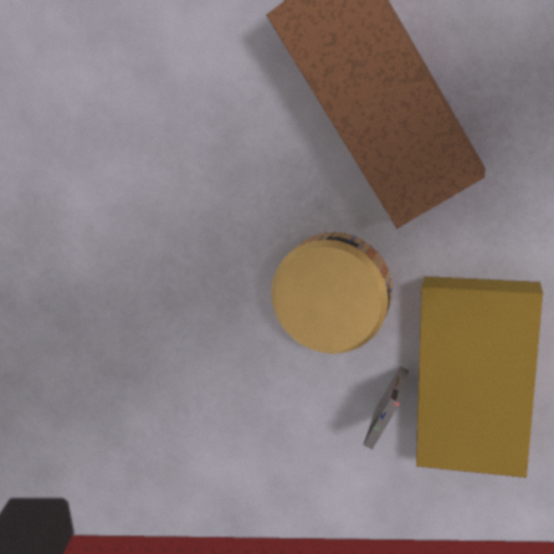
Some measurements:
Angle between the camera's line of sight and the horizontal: 66 degrees
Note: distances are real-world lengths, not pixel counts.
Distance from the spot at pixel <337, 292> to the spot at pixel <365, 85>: 141 mm
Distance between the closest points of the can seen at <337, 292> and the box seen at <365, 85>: 33 mm
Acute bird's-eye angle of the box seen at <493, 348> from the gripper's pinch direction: 90 degrees
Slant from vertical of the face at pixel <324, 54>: 90 degrees
